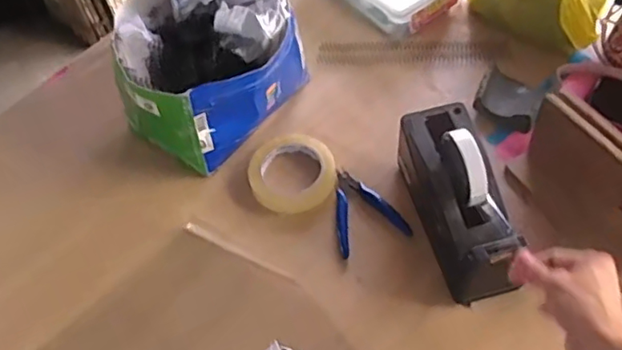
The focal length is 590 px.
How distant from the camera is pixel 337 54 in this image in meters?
0.891

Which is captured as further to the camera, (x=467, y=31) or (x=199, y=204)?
(x=467, y=31)

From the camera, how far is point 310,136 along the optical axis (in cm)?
78.2

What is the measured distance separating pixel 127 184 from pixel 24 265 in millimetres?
161

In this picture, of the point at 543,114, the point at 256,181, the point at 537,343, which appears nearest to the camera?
the point at 537,343

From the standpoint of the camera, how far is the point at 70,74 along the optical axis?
0.897 meters

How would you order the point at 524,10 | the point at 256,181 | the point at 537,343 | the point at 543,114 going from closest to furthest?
the point at 537,343, the point at 543,114, the point at 256,181, the point at 524,10

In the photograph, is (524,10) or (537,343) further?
(524,10)

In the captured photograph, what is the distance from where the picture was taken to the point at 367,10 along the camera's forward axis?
0.927m

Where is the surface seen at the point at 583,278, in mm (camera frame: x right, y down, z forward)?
(220, 83, 476)

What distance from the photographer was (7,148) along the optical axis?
82.4 centimetres

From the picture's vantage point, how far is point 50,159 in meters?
0.812

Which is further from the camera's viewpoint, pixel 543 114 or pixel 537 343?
pixel 543 114

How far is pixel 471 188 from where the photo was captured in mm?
614

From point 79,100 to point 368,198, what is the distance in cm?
45.0

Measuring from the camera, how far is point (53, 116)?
84.7 centimetres

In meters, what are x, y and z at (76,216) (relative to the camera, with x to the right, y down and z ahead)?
(-0.306, 0.054, 0.770)

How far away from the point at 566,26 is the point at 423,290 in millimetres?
417

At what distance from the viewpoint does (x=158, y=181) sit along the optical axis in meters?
0.779

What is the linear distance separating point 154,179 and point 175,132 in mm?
98

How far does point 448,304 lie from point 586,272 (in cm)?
18.5

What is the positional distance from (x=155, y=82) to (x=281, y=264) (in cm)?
28.8

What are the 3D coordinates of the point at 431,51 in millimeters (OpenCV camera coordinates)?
(178, -181, 868)
